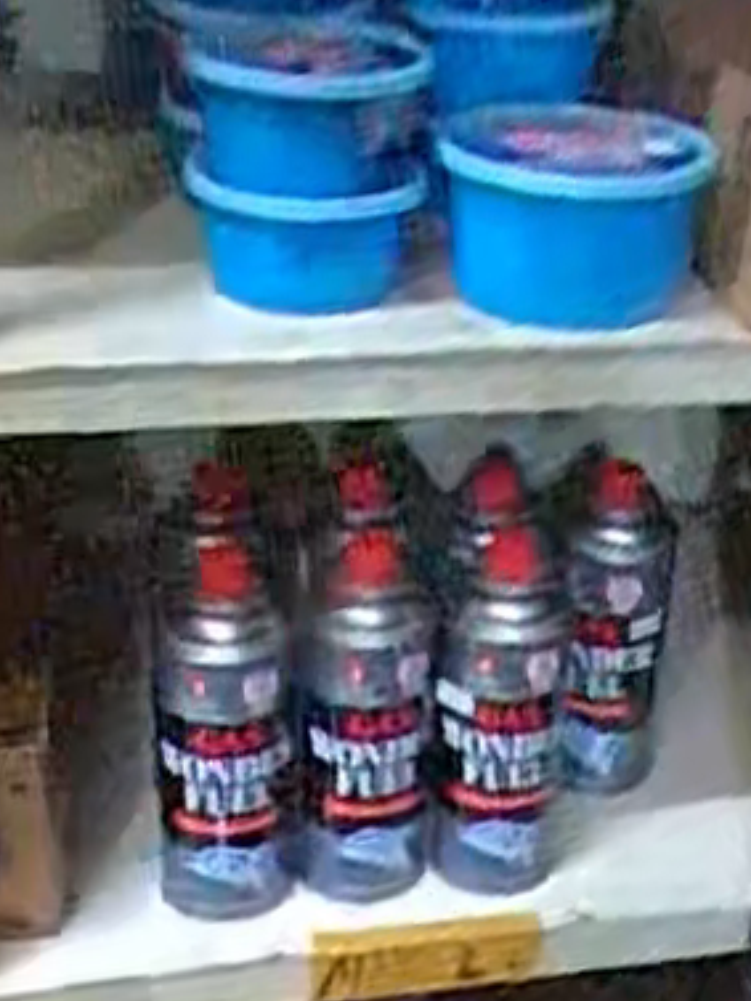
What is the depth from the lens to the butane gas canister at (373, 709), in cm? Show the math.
Edge pixels: (373, 461), (359, 903)
True size across the view ≈ 21.2 cm
Apparent size = √((373 - 359)² + (903 - 461)²) = 442 px
Focal length ≈ 1630 px
Depth = focal length · true size / apparent size = 1630 · 21.2 / 442 = 78.2 cm
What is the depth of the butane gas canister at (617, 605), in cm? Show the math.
Edge pixels: (624, 460), (613, 794)
True size across the view ≈ 17.7 cm
Apparent size = √((624 - 613)² + (794 - 460)²) = 334 px
Depth = focal length · true size / apparent size = 1630 · 17.7 / 334 = 86.4 cm
